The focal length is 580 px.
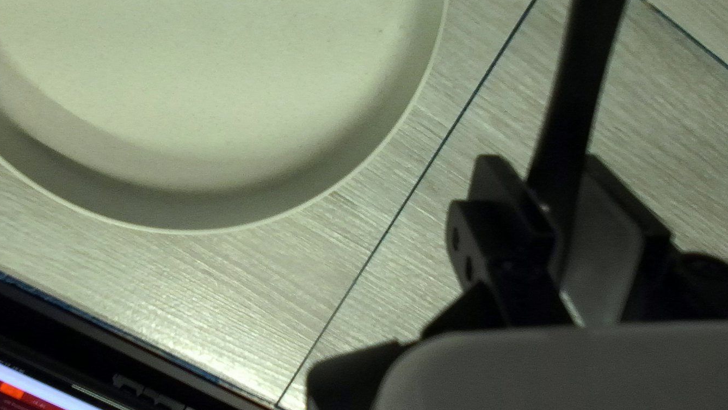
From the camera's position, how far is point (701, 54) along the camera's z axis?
0.363 m

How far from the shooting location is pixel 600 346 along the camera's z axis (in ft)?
0.278

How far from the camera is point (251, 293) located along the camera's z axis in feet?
1.073

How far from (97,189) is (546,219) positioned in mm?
232

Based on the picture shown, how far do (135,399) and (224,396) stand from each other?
0.052 meters

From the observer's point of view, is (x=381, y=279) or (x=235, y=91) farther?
(x=381, y=279)

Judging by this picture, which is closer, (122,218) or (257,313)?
(122,218)

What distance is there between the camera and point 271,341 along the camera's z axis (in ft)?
1.103

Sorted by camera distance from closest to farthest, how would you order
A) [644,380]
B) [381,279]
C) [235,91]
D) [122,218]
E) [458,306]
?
[644,380] → [458,306] → [122,218] → [235,91] → [381,279]

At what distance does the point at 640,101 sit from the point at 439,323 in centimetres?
29.9

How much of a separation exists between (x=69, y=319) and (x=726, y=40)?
0.410 m

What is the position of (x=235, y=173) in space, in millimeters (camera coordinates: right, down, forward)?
(-69, -17, 308)

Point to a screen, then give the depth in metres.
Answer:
(2, 387), 0.303 metres

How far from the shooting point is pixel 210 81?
11.66 inches

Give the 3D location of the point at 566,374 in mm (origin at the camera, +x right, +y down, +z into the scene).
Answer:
(26, 22, 80)

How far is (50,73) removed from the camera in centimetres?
27.6

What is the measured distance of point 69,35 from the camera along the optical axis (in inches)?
10.82

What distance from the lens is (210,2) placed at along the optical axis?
0.289 m
